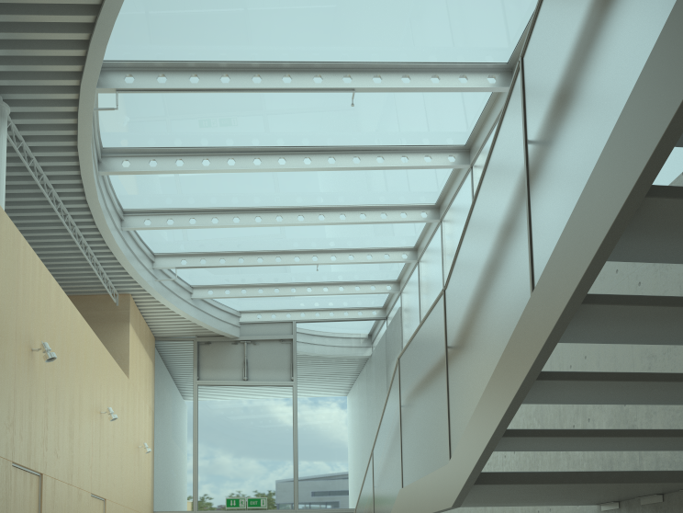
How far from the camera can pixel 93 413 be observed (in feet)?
32.6

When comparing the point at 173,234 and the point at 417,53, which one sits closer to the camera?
the point at 417,53

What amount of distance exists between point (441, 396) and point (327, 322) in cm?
1213

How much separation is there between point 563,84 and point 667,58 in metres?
0.79

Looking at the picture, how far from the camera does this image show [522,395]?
3092mm

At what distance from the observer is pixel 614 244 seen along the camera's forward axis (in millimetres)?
2404

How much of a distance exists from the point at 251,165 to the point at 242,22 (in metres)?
2.40

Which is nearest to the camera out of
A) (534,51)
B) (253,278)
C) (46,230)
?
(534,51)

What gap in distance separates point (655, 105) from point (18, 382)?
6.26m

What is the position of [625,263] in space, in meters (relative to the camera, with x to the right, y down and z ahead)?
(2.03, 0.04, 5.67)

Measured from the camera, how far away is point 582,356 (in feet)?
20.5

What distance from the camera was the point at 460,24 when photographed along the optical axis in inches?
319

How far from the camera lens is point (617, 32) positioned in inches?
97.8

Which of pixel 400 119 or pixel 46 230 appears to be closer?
pixel 400 119

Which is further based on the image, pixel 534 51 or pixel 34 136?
pixel 34 136

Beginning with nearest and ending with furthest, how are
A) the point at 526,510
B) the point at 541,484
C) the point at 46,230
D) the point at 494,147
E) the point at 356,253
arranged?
the point at 494,147, the point at 541,484, the point at 526,510, the point at 46,230, the point at 356,253

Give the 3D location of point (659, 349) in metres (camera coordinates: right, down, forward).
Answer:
(2.08, 0.58, 5.03)

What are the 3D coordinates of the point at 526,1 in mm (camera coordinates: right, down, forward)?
(1689, -2220, 7847)

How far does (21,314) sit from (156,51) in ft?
9.06

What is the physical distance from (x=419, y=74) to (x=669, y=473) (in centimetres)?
558

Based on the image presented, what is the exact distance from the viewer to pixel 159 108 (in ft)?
29.8

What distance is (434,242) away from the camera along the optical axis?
12323 mm

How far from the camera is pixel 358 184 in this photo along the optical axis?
439 inches
